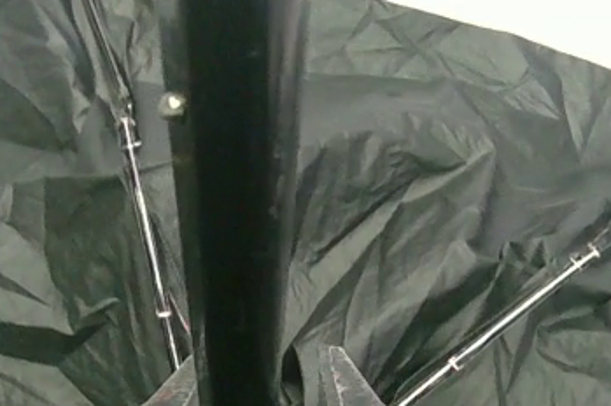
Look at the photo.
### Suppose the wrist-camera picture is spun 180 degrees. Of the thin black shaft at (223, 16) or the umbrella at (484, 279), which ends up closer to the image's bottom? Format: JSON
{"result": "the thin black shaft"}

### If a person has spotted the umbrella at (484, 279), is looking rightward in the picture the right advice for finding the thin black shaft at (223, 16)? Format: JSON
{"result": "no"}

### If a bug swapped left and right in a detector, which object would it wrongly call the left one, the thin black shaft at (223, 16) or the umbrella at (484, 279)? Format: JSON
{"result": "the umbrella"}

